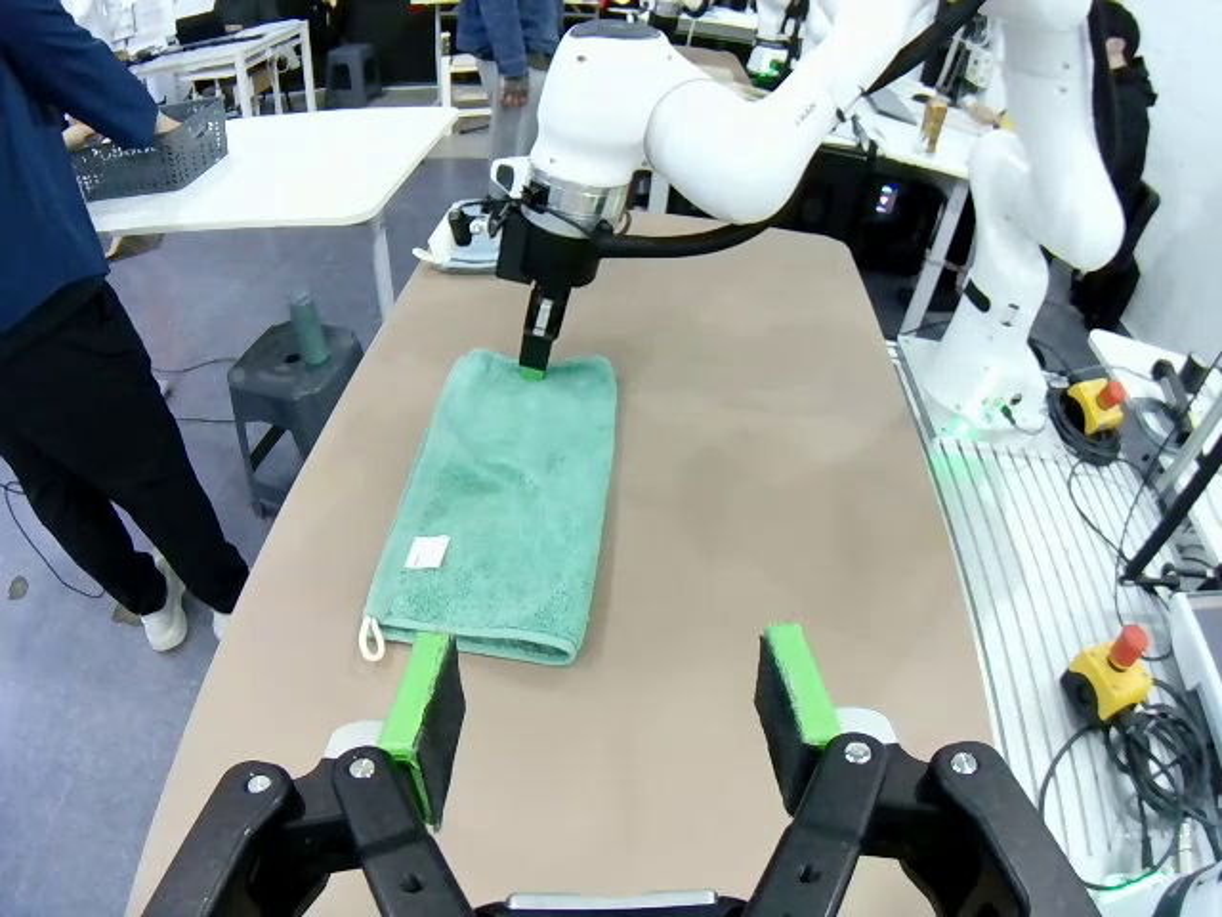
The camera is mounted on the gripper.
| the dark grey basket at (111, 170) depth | 102 cm. |
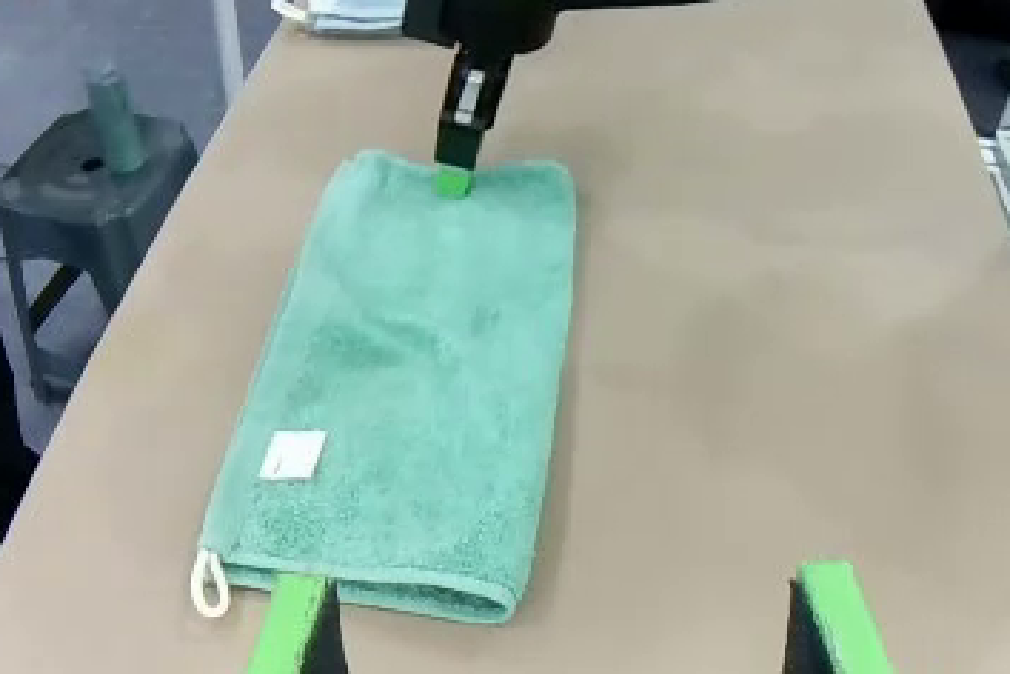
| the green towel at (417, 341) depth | 60 cm. |
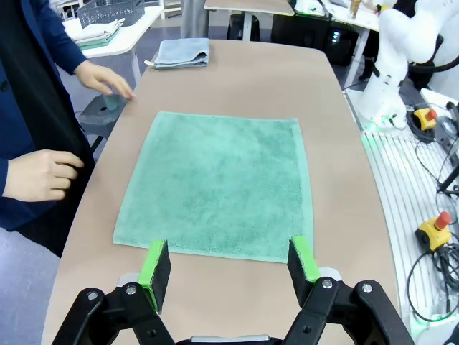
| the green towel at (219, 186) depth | 49 cm. |
